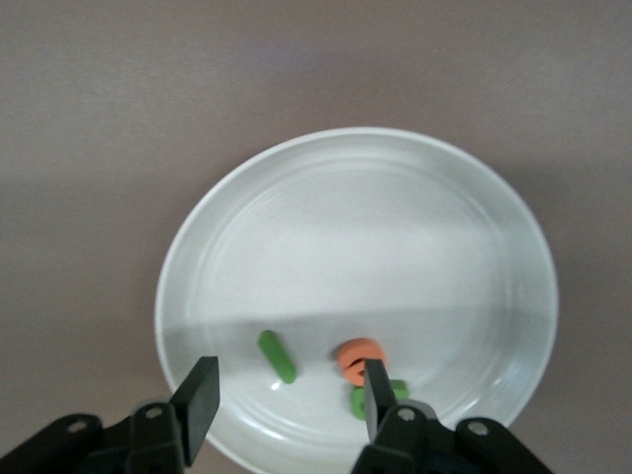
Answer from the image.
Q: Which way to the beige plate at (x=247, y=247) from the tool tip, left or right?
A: Left, no doubt.
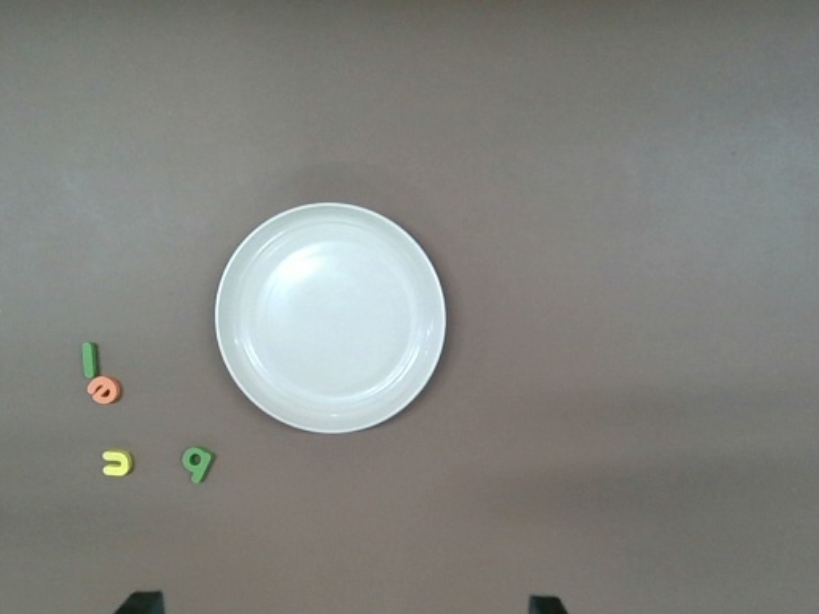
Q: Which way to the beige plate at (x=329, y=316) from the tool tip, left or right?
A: Left, no doubt.
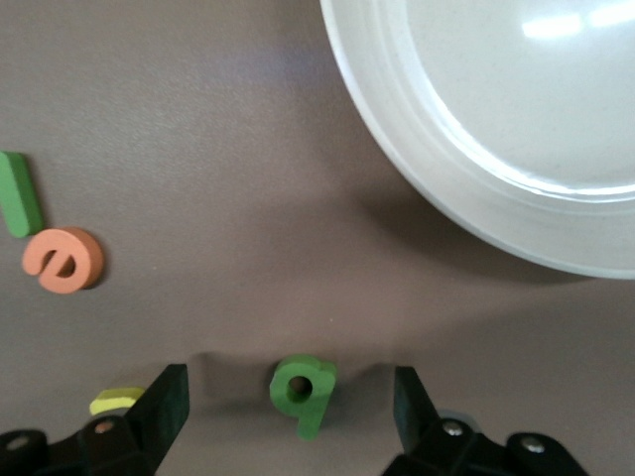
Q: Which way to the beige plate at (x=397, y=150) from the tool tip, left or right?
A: Right, no doubt.
